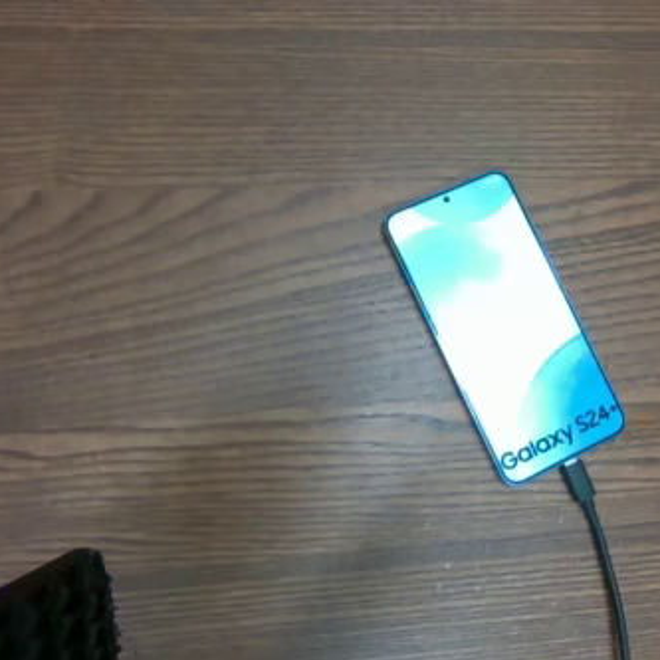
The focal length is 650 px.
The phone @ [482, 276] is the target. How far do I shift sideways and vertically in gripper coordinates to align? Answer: 31 millimetres to the right / 40 millimetres down.
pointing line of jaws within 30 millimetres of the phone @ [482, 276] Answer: Nope
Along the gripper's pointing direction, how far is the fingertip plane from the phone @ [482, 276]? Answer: 257 millimetres.
